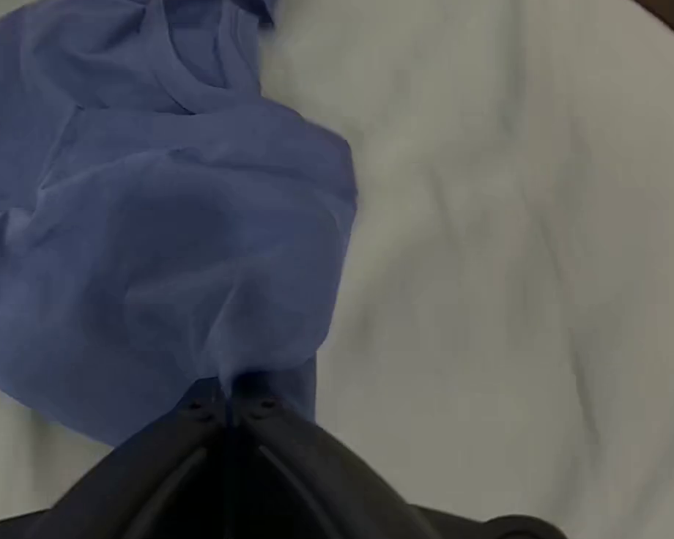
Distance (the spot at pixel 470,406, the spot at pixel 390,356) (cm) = 3.3
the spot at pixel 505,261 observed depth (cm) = 15.5
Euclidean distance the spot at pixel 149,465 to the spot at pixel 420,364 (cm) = 9.6
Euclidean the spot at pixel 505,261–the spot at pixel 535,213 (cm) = 2.7
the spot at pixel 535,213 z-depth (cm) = 16.3
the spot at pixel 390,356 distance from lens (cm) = 14.4
